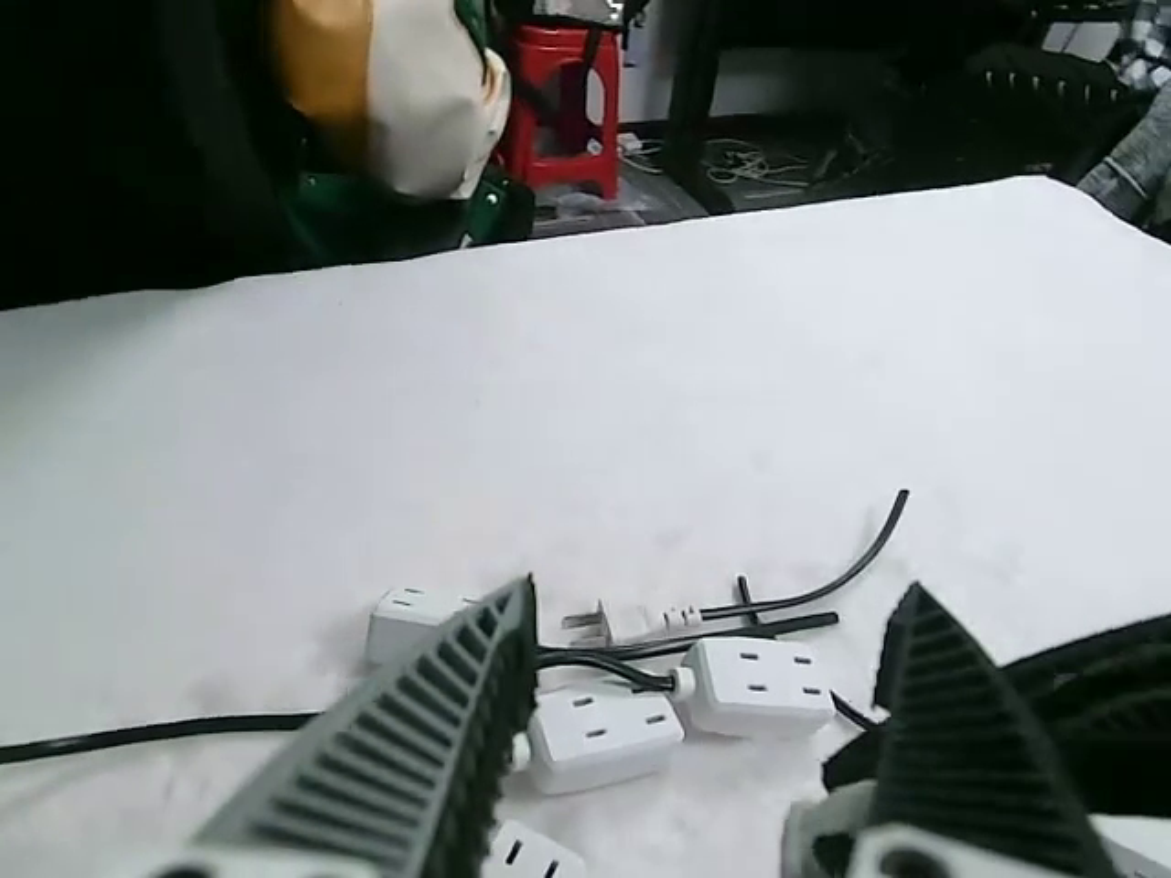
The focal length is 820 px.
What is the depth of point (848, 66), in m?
2.027
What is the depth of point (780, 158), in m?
1.994
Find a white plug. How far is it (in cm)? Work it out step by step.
Pixel: (758, 686)
Edge pixels: (757, 639), (757, 736)
Size in the image = 736 − 639 = 97 px
Actual size ≈ 3.3 cm
Depth = focal length × actual size / size in the image = 820 × 3.3 / 97 = 27.9 cm
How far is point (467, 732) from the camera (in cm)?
9.5
